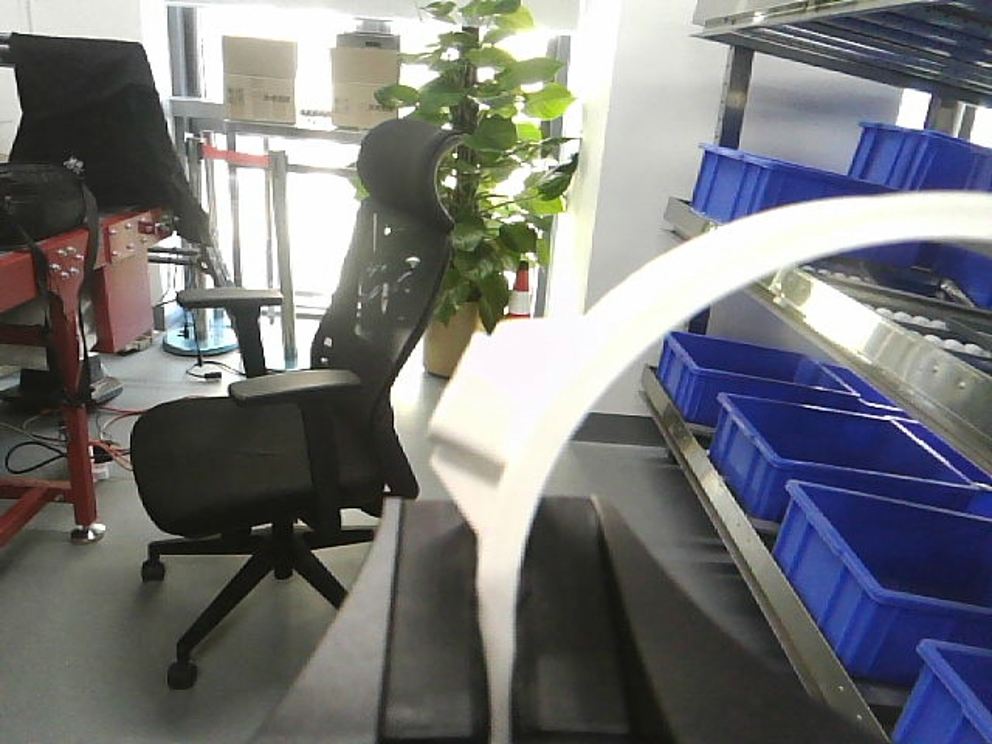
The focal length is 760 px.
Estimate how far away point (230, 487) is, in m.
1.457
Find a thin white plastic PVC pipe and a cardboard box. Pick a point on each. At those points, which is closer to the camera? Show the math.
Thin white plastic PVC pipe: at (524, 383), depth ~ 9.2 cm
Cardboard box: at (259, 65), depth ~ 266.7 cm
Compare the depths: 9.2 < 266.7
Answer: thin white plastic PVC pipe
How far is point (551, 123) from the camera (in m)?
3.097
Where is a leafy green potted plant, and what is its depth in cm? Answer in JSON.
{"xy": [507, 174], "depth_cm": 278.6}
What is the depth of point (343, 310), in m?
1.755
